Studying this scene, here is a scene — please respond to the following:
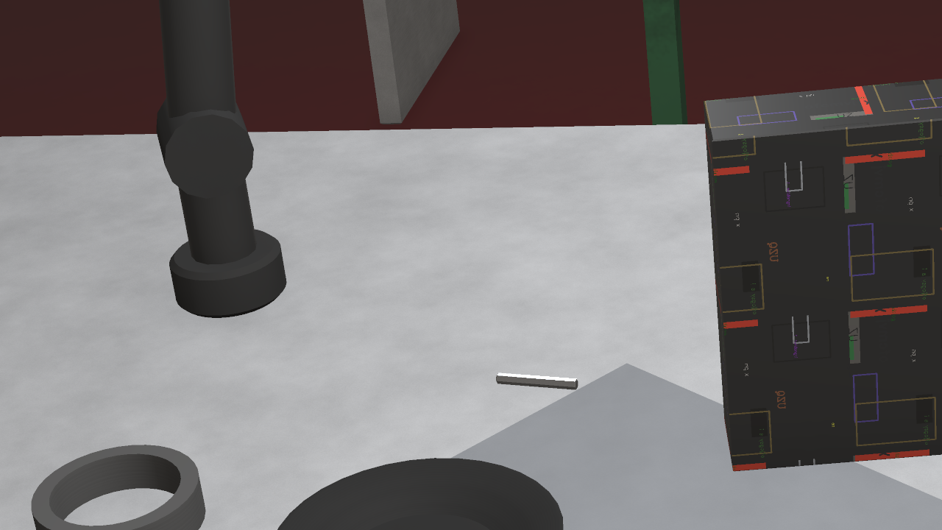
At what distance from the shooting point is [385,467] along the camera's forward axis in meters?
1.170

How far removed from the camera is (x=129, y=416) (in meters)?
1.303

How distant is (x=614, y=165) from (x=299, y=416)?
1.326 ft

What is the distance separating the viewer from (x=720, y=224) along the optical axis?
1.092 meters

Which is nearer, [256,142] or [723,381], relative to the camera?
[723,381]

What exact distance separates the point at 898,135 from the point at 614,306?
0.337m

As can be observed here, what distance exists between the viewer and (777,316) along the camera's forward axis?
3.661 ft

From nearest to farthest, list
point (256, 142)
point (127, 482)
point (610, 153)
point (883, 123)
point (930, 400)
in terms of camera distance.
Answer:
point (883, 123) → point (930, 400) → point (127, 482) → point (610, 153) → point (256, 142)

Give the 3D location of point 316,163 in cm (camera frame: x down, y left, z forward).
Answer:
(-8.1, 12.4, 164.4)

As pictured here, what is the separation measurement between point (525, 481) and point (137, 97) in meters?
3.078

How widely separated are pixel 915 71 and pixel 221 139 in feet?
8.574

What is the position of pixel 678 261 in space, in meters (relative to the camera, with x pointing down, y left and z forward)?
(-0.002, -0.143, 1.414)

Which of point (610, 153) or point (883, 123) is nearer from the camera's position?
point (883, 123)

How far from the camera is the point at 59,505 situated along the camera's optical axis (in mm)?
1193

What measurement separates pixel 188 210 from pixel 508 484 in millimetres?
369

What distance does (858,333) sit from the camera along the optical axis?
111.9cm

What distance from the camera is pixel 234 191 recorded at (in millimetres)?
1394

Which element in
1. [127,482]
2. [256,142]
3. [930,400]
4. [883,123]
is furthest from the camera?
[256,142]

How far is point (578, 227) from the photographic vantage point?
4.859ft

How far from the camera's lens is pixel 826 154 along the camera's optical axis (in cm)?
107.3

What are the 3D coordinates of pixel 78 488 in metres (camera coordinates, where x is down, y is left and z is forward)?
(0.132, 0.231, 1.207)

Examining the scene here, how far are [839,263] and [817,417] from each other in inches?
3.77

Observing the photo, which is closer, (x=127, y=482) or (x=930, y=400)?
(x=930, y=400)
